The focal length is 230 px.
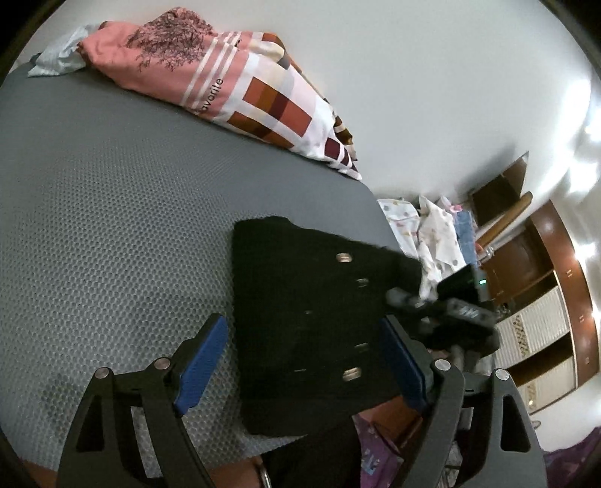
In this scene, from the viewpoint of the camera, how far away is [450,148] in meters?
0.803

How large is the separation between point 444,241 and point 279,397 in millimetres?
1004

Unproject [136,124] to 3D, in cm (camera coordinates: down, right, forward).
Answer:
(-18.3, -23.3, 22.5)

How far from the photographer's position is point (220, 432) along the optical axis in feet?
0.457

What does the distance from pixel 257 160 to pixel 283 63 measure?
23.6 cm

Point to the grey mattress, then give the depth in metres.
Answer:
(113,210), 0.167 metres

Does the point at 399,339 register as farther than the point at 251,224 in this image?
No

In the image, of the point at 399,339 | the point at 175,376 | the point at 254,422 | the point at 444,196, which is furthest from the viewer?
the point at 444,196

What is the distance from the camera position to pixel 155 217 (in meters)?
0.200

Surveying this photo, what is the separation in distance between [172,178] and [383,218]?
0.629 m

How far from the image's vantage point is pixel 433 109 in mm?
607

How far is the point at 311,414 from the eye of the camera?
0.561ft

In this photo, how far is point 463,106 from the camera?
59.2cm

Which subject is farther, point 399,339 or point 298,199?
point 298,199

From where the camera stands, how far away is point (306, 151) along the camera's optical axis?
48.9cm

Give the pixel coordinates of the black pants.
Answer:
[304,323]

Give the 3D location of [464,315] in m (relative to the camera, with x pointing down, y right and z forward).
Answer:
(0.059, 0.156, 0.175)

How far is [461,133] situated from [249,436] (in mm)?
1162

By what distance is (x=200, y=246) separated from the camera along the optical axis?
8.86 inches
